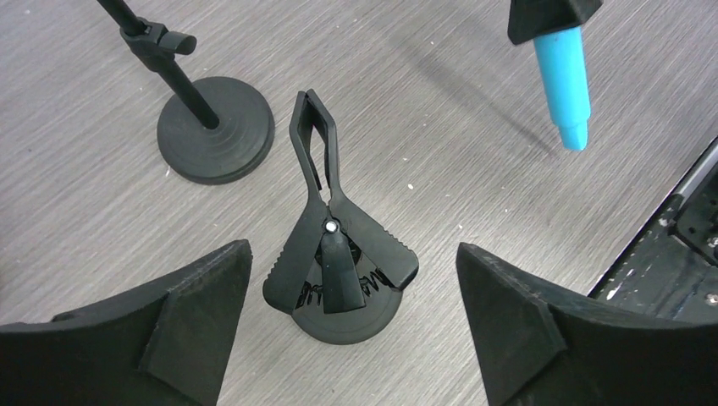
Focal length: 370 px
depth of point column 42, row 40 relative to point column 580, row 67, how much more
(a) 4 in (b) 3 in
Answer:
a
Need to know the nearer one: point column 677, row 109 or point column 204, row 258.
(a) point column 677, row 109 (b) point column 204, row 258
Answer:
b
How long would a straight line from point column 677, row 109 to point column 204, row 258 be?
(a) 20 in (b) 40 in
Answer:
a
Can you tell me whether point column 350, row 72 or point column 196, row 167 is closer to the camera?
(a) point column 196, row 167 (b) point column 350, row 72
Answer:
a
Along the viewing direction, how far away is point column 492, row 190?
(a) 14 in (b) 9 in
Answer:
a
